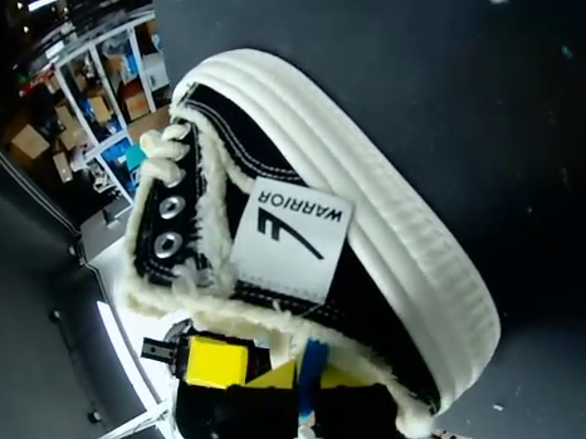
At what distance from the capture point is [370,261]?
77mm

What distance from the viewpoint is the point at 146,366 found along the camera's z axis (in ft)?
8.916

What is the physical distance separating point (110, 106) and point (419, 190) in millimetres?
2844

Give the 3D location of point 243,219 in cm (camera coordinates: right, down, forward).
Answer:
(-1.7, 0.0, 8.7)

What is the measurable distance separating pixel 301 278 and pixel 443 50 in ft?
0.265

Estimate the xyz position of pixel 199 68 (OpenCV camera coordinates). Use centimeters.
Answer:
(-5.8, -9.6, 13.8)

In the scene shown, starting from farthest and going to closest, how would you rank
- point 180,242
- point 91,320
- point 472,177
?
point 91,320 > point 180,242 > point 472,177

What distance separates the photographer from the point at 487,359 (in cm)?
6.4

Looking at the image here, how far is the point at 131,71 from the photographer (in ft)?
6.275

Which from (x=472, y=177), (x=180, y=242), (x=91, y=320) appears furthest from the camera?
(x=91, y=320)

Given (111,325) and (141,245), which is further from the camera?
(111,325)

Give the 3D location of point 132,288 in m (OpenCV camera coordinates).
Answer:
(-0.056, 0.022, 0.077)

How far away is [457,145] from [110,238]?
4215mm

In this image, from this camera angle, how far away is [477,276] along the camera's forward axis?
0.072 meters

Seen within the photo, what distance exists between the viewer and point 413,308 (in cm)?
7.0

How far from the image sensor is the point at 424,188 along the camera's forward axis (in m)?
0.086

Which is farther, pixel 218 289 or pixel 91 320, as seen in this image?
pixel 91 320

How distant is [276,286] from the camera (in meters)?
0.079

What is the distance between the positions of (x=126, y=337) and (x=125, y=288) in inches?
154.13

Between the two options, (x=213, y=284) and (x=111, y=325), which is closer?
(x=213, y=284)

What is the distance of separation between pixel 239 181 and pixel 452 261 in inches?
3.25

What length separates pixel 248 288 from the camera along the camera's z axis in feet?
0.261
